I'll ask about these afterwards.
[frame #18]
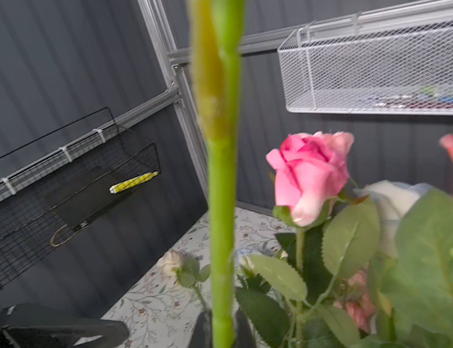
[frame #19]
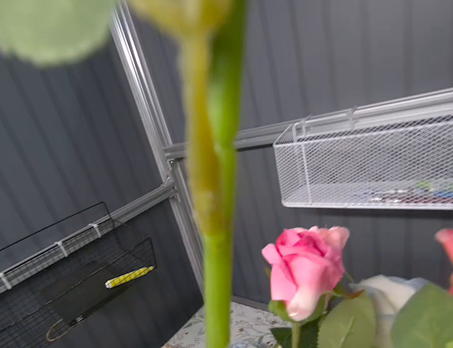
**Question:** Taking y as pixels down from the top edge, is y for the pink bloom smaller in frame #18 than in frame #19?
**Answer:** yes

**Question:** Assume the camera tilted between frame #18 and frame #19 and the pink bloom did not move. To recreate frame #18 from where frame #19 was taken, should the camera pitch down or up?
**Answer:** down

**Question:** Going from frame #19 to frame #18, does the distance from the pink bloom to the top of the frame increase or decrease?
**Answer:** decrease

